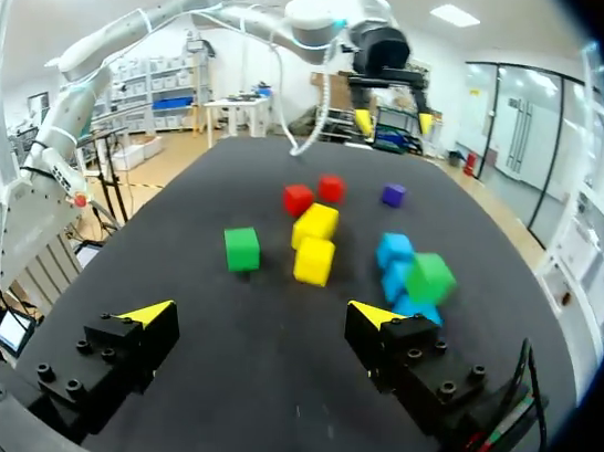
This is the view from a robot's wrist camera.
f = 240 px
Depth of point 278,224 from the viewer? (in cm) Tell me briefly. Depth: 30 centimetres.
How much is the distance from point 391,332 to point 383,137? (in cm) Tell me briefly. Estimated: 426 centimetres.
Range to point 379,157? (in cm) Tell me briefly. Around 60 centimetres.
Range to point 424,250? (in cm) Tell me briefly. Around 29 centimetres.
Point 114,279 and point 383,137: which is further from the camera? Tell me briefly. Point 383,137 sits farther back.
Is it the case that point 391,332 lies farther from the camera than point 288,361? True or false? False
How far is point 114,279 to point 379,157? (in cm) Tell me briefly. They're about 64 centimetres apart.
